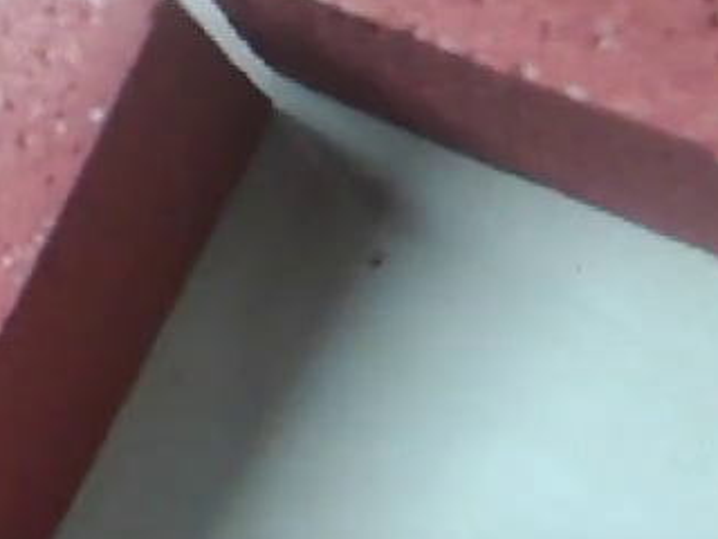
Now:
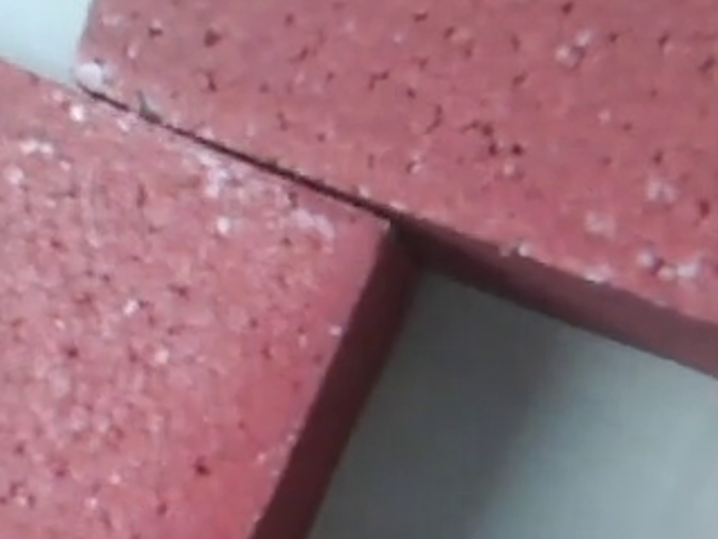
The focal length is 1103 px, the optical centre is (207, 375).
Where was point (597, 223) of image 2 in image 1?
out of view
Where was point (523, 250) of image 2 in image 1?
out of view
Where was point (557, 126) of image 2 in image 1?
out of view
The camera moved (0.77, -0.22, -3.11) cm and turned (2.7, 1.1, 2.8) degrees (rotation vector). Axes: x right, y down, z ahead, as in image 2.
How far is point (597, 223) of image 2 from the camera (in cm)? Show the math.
In image 1: out of view, so can't triangulate
Depth ≈ 12.8 cm
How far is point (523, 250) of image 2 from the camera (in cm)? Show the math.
In image 1: out of view, so can't triangulate
Depth ≈ 13.0 cm
